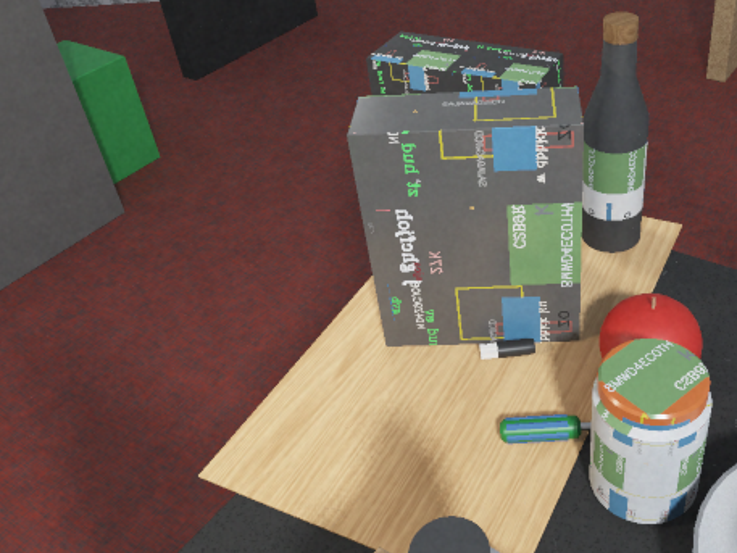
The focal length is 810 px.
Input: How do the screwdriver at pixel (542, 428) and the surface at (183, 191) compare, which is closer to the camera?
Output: The screwdriver at pixel (542, 428) sits closer.
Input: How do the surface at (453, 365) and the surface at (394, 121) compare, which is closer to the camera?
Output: The surface at (394, 121) sits closer.
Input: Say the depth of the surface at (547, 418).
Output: The surface at (547, 418) sits about 61.4 cm away.
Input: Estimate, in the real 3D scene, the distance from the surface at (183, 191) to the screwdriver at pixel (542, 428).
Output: approx 224.8 cm
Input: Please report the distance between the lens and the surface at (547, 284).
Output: I'd estimate 66.1 cm.
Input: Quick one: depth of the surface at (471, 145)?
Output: Depth: 58.7 cm.
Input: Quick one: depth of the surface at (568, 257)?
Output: Depth: 64.0 cm.
